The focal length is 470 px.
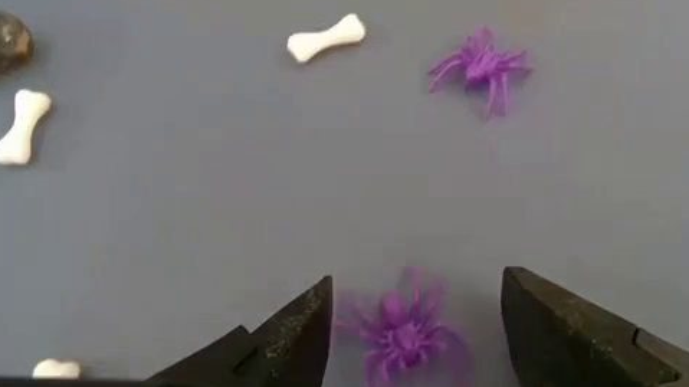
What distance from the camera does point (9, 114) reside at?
0.150 m

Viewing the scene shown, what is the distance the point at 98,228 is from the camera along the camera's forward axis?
0.127 metres

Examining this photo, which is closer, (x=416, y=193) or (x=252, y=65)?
(x=416, y=193)

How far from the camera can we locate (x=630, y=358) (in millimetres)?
62

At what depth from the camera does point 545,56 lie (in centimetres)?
14.7

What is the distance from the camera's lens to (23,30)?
0.157 meters

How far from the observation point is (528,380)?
0.088 meters

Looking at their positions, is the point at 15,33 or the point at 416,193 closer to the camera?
the point at 416,193

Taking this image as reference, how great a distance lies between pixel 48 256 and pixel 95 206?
0.017 meters

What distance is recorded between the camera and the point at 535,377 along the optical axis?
0.280ft

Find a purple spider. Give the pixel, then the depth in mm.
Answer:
[402, 340], 107 mm

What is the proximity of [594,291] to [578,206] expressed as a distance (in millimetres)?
23

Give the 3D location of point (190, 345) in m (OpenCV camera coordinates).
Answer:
(-0.036, 0.036, 0.110)

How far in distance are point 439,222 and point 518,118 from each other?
4.2cm

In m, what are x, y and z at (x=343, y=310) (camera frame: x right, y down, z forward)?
(0.000, 0.028, 0.112)

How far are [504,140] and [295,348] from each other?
91 mm

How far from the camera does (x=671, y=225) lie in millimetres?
116

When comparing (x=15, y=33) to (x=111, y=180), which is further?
(x=15, y=33)
